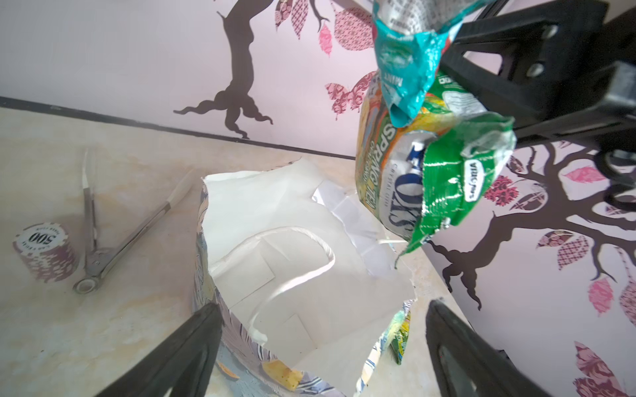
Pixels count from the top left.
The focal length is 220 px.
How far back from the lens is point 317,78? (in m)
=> Approximately 0.640 m.
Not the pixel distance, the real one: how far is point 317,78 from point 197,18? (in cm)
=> Estimated: 31.0 cm.
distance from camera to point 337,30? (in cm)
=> Approximately 56.2 cm.
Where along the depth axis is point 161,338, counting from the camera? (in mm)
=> It's 298 mm away.
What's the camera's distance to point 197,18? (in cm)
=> Close to 43.7 cm.
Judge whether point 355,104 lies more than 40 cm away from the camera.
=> Yes.
